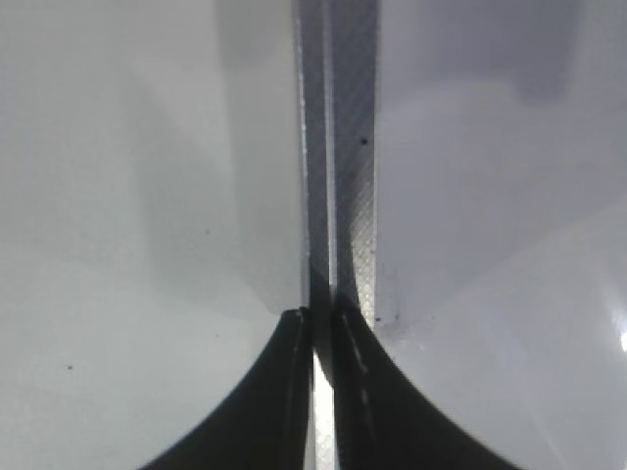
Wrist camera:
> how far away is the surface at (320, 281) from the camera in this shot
0.123 m.
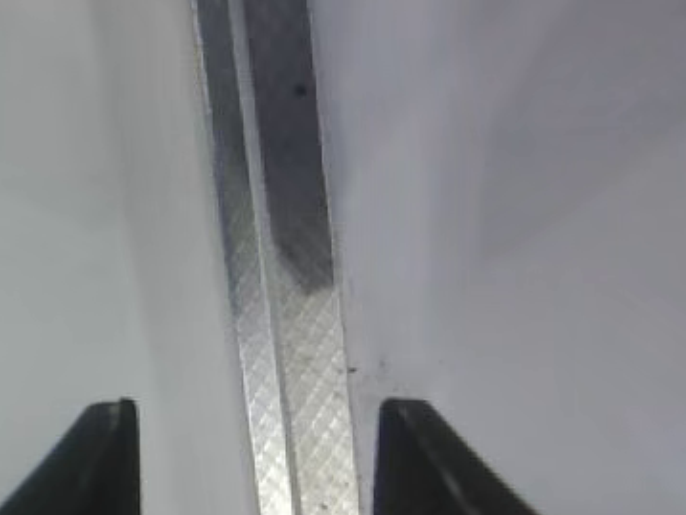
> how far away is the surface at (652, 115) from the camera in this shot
0.161 m.
